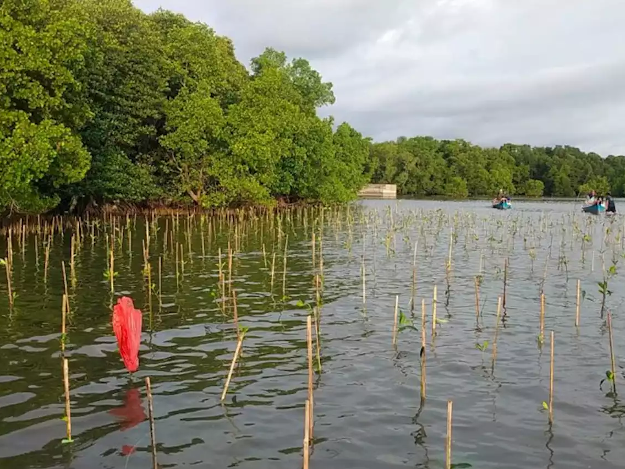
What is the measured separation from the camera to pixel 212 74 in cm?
3878

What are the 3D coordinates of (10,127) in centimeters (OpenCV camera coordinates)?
(-1146, -406, 2260)

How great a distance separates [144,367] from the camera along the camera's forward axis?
8817 millimetres

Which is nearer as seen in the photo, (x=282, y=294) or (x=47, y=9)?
(x=282, y=294)

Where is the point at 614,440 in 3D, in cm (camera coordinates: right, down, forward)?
(338, 230, 670)

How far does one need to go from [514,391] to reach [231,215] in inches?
1255

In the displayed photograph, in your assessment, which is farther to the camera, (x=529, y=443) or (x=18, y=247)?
(x=18, y=247)

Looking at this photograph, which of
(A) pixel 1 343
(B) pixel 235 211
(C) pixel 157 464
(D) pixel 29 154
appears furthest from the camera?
(B) pixel 235 211

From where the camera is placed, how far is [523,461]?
6.19 meters

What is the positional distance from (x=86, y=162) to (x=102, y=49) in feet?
29.1

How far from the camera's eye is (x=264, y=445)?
645 cm

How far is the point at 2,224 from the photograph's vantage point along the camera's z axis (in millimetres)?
26202

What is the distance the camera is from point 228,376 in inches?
302

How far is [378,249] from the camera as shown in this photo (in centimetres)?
2406

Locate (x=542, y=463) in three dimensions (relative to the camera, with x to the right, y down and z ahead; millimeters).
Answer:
(2377, 2360, 6171)

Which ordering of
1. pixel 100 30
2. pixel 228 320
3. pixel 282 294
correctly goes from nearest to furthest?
pixel 228 320
pixel 282 294
pixel 100 30

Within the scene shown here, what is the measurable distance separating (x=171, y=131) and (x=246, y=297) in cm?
2594

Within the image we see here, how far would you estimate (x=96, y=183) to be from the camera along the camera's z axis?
32.0 metres

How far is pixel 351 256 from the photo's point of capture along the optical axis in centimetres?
2191

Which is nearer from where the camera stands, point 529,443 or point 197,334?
point 529,443

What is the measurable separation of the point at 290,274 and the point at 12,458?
39.4 ft

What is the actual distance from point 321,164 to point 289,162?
435 centimetres

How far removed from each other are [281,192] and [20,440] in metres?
44.5
